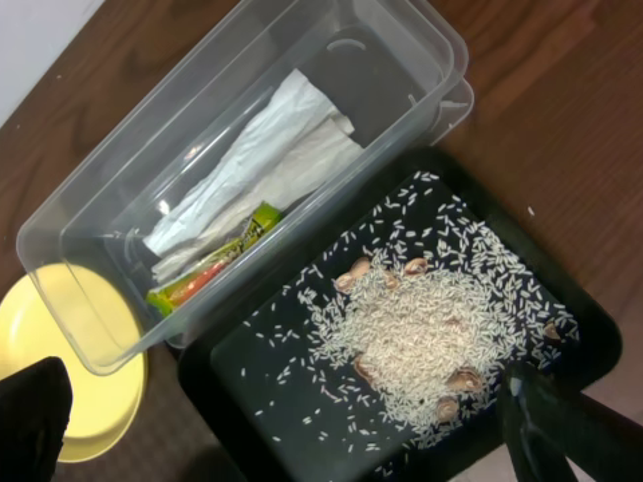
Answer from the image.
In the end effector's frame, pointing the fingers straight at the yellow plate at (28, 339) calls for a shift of 26 cm to the left and 21 cm down.
